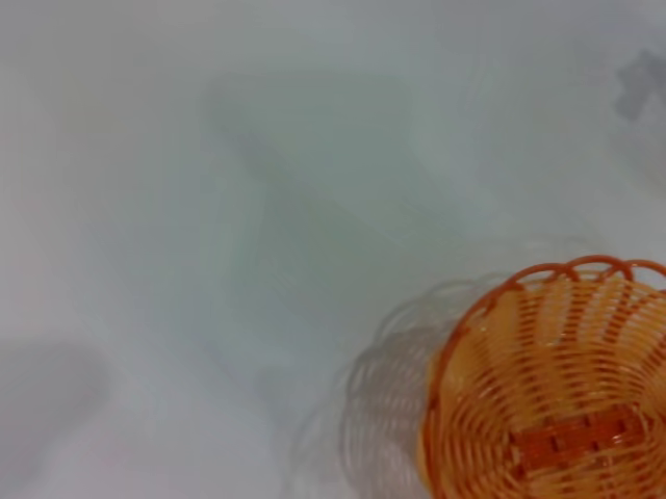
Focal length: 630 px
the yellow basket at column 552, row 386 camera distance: 27.9 centimeters
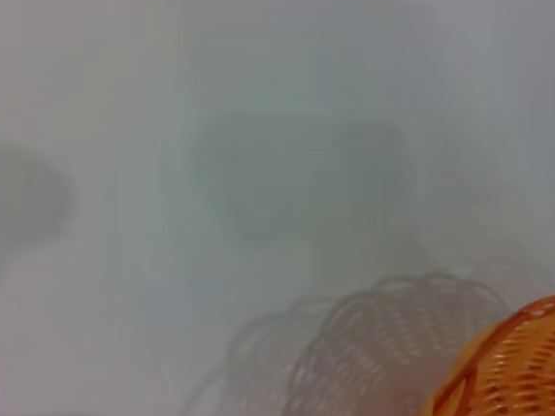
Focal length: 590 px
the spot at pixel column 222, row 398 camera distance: 20.1 centimeters
